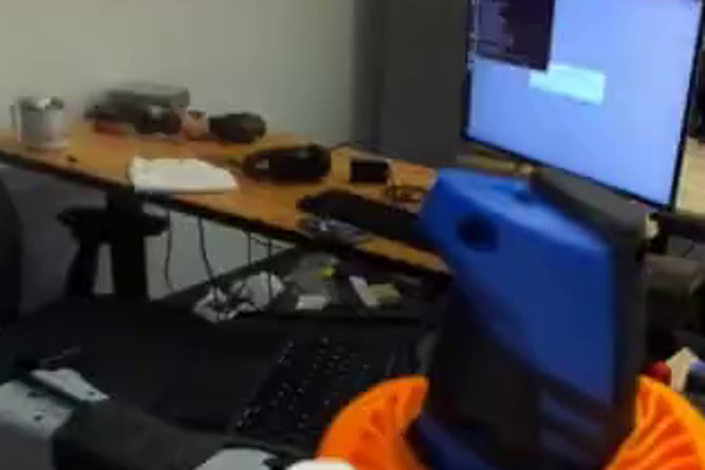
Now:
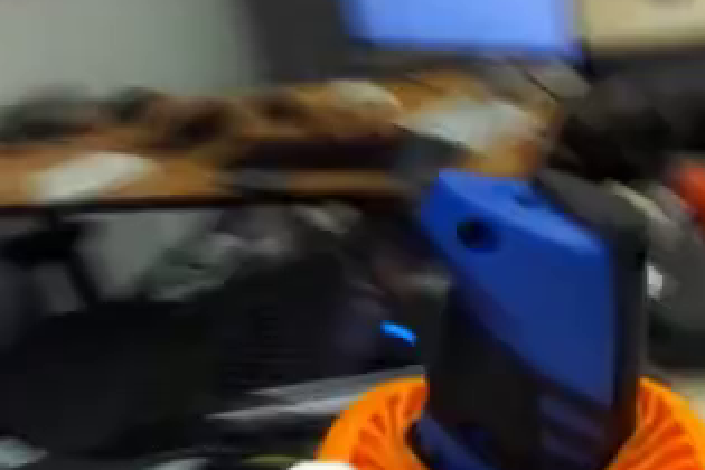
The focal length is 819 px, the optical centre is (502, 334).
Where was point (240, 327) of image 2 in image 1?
[292, 355]
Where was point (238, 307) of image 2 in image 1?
[294, 336]
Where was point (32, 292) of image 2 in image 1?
[87, 266]
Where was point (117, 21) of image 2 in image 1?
[249, 53]
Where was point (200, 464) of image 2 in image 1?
[264, 458]
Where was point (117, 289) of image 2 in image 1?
[150, 291]
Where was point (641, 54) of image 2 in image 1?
out of view
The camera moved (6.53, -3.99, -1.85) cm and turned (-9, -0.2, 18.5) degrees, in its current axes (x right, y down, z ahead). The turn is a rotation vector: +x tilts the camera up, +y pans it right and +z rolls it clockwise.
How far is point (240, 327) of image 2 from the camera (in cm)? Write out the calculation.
In image 1: (292, 355)
Lens distortion: small
With the camera's turn undone = (292, 355) rotated by (9, 0.2, -18.5) degrees = (292, 294)
Parallax in x = 292 − 240 = 52 px
Pixels from centre = 292 − 502 = -210 px
Depth = (focal length × move right − pixels from centre × move ahead) / parallax = (819 × 6.53 − (-210) × (-1.85)) / 52 = (5348.07 − 388.5) / 52 = 4959.57 / 52 = 95.4 cm
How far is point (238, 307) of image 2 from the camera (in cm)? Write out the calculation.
In image 1: (294, 336)
Lens distortion: small
With the camera's turn undone = (294, 336) rotated by (9, 0.2, -18.5) degrees = (287, 275)
Parallax in x = 287 − 238 = 49 px
Pixels from centre = 287 − 502 = -215 px
Depth = (focal length × move right − pixels from centre × move ahead) / parallax = (819 × 6.53 − (-215) × (-1.85)) / 49 = (5348.07 − 397.75) / 49 = 4950.32 / 49 = 101.0 cm
